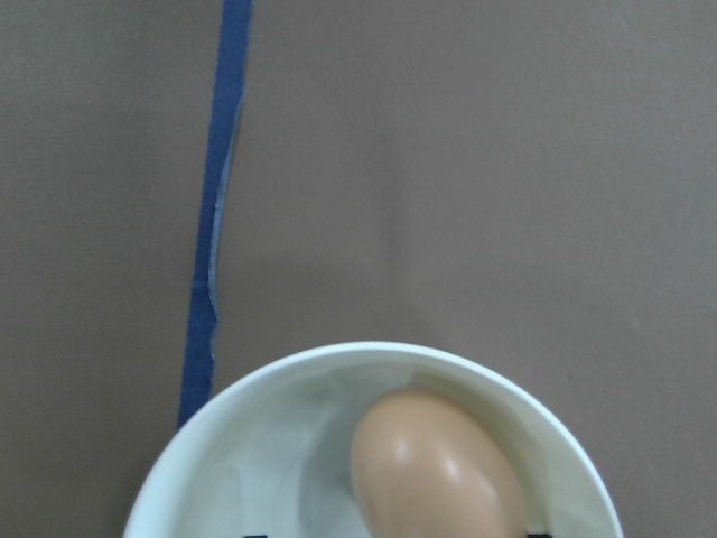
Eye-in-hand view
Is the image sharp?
No, it looks somewhat soft and grainy.
Find the distance between the spot at pixel <621, 216> and the bowl at pixel <269, 448>.
about 13.5 centimeters
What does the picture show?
A brown egg-shaped object sits in a white bowl on a grey-brown surface with a dark blue strip running across it.
what is distance of the bowl at pixel <269, 448> to the camera
about 15.7 centimeters
Estimate depth: the spot at pixel <273, 210>.
about 17.1 centimeters
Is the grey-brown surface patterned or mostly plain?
Mostly plain
If I'm looking through this camera, how far away is the spot at pixel <565, 275>?
about 17.2 centimeters
